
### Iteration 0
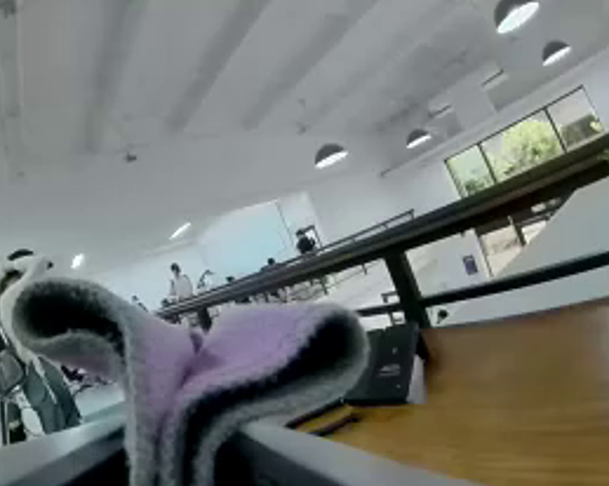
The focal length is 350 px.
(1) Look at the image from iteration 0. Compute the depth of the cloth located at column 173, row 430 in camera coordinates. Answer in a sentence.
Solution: It's roughly 0.08 m from the lens.
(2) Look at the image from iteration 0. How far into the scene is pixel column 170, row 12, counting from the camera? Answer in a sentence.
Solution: The depth is 3.39 m.

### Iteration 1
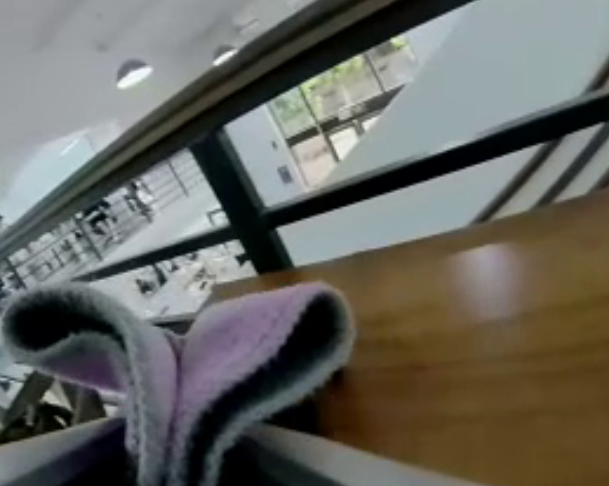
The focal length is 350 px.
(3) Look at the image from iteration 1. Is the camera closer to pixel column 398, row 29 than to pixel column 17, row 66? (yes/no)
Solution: Yes.
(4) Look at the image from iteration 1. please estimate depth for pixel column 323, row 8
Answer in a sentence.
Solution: I'd estimate 0.42 m.
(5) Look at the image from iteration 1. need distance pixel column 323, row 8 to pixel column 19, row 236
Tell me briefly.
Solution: roughly 0.96 m
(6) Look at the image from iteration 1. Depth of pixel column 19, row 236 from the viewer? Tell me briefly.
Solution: Close to 0.80 m.
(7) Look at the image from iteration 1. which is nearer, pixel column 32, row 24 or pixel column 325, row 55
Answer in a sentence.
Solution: It looks like pixel column 325, row 55 is nearer.
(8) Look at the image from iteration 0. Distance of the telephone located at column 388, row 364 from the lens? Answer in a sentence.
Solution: It's roughly 0.86 m from the lens.
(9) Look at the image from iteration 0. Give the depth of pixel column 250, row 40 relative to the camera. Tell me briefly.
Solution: 4.51 m.
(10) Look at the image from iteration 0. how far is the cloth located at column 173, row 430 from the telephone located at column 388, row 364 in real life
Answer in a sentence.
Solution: It comes to 0.86 m.
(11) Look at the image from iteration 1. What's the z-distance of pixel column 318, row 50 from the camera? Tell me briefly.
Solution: Close to 0.45 m.
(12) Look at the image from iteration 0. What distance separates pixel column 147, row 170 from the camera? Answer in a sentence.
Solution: It's 5.46 m away.
